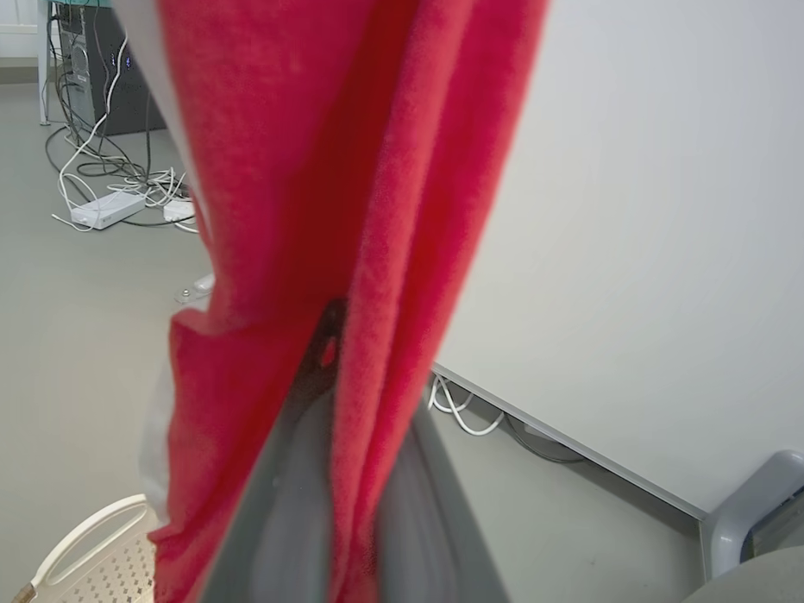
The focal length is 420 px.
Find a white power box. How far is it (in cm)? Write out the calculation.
Position in the image: (114, 207)
Edge pixels: (75, 223), (144, 197)
Apparent size = sqrt((144 - 75)^2 + (223 - 197)^2) = 74 px
True size ≈ 20.7 cm
Depth = focal length * true size / apparent size = 420 * 20.7 / 74 = 117.5 cm
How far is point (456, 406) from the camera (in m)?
0.806
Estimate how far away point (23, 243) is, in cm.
99.4
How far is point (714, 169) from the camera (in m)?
0.460
